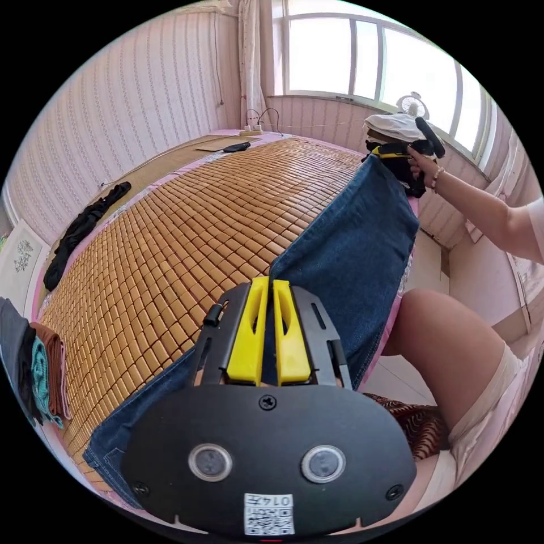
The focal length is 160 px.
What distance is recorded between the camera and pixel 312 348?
0.07m

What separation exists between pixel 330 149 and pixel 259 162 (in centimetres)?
53.6

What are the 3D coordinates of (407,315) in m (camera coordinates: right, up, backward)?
(0.302, -0.087, -0.279)

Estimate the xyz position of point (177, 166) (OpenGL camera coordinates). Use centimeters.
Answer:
(-58.8, 68.0, -73.2)

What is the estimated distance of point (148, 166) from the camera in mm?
879

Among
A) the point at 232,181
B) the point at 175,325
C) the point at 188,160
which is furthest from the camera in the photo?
the point at 188,160

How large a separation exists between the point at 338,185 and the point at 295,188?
17.7 centimetres

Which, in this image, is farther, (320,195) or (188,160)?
(188,160)

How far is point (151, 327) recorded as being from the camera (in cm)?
25.1

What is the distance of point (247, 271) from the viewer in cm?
31.6

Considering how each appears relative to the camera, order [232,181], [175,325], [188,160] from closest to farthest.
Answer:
1. [175,325]
2. [232,181]
3. [188,160]

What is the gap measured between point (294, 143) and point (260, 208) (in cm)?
83.4

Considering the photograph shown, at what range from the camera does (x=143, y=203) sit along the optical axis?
1.707 ft

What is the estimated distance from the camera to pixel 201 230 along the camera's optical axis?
39.4cm

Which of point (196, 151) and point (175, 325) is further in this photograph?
point (196, 151)

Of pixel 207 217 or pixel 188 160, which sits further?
pixel 188 160

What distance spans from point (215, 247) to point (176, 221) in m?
0.20

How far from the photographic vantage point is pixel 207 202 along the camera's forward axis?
46.5cm

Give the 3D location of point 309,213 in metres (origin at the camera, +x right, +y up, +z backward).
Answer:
(0.098, 0.174, -0.411)

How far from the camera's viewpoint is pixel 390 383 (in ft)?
1.98

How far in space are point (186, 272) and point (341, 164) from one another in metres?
0.84

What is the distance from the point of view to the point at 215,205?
451 mm

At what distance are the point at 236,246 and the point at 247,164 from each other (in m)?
0.53
